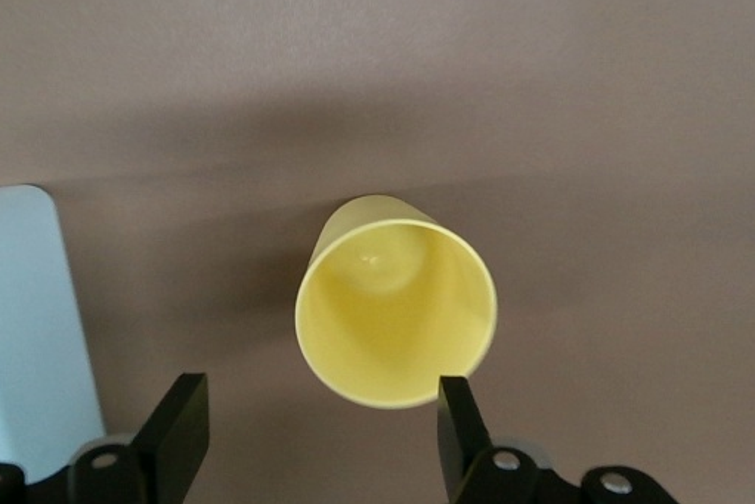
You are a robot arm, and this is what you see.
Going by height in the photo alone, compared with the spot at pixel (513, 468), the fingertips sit higher.
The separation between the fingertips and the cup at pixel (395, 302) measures 5.1 inches.
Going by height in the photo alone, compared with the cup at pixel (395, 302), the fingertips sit lower.
